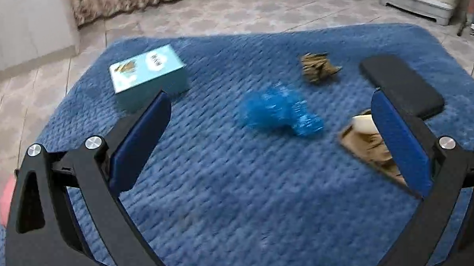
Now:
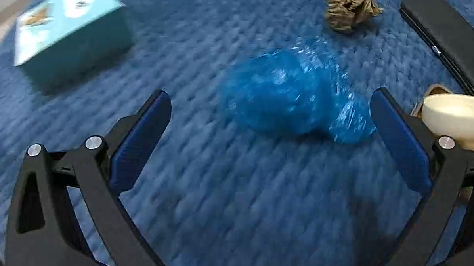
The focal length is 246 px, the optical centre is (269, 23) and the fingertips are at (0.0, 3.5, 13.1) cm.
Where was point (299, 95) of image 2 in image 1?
[275, 106]
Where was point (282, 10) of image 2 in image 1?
[278, 71]
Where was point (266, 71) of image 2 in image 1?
[260, 97]
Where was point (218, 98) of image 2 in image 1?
[238, 116]
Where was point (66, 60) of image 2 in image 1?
[147, 94]
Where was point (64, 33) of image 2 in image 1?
[148, 79]
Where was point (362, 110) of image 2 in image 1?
[312, 118]
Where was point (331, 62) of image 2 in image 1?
[296, 95]
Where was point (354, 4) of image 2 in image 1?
[317, 65]
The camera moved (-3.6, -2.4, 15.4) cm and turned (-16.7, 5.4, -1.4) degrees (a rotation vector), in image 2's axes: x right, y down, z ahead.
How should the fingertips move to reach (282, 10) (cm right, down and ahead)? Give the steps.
In image 1: (278, 71)
Lens distortion: small
Without the rotation = (278, 71) rotated by (16.7, -5.4, 1.4) degrees = (254, -1)
Parallax in x = 254 - 282 = -28 px
Pixels from centre = 254 - 269 = -15 px
Depth = (focal length × move right - pixels from centre × move ahead) / parallax = (246 × (-3.6) - (-15) × 15.4) / (-28) = (-885.6 - (-231)) / (-28) = -654.6 / (-28) = 23.4 cm
Right of the camera = (x - centre x) × depth / focal length = (282 - 269) × 23.4 / 246 = 1.2 cm
Down from the camera = (y - centre y) × depth / focal length = (10 - 23) × 23.4 / 246 = -1.2 cm
Offset = (right, down, depth) - fingertips = (1.2, -1.2, 23.4) - (0.0, 3.5, 13.1) = (1.2, -4.7, 10.3) cm
If I closed now, would that point be between the fingertips? no
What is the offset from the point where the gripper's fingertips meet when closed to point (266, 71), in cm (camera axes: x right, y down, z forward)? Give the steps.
In image 1: (260, 97)
Lens distortion: too large to triangulate
Estimated depth ≈ 13.7 cm
Right of the camera = (x - centre x) × depth / focal length = (266 - 269) × 13.7 / 246 = -0.2 cm
Down from the camera = (y - centre y) × depth / focal length = (71 - 23) × 13.7 / 246 = 2.7 cm
Offset = (right, down, depth) - fingertips = (-0.2, 2.7, 13.7) - (0.0, 3.5, 13.1) = (-0.2, -0.8, 0.6) cm
If I closed now, would that point be between the fingertips? maybe
